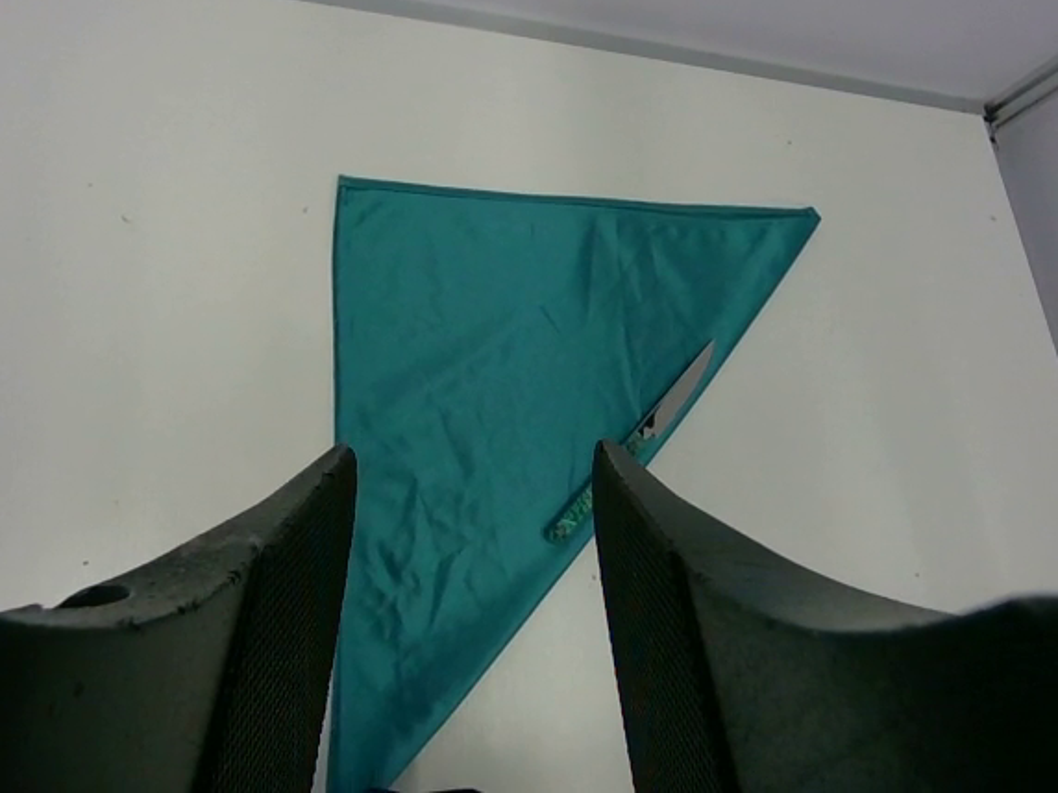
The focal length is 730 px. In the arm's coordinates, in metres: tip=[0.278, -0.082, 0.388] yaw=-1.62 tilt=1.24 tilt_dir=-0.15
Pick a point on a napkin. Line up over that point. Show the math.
Napkin: at (470, 455)
Spot straight below the gripper: (320, 563)
Offset right in the image: about 0.106 m
Offset up in the image: about 0.079 m
Image right, in the arm's axes = (cos(yaw), sin(yaw)) = (cos(-1.62), sin(-1.62)) = (-0.049, -0.999)
Image up, in the arm's axes = (-sin(yaw), cos(yaw)) = (0.999, -0.049)
Move = offset right * image right + offset up * image up = 0.106 * (-0.049, -0.999) + 0.079 * (0.999, -0.049) = (0.074, -0.110) m
New position = tip + move = (0.278, -0.082) + (0.074, -0.110) = (0.352, -0.192) m
Length of the move = sqrt(0.074^2 + (-0.110)^2) = 0.133 m
Lined up before the move (within 0.02 m)? 0.133 >= 0.02, so no
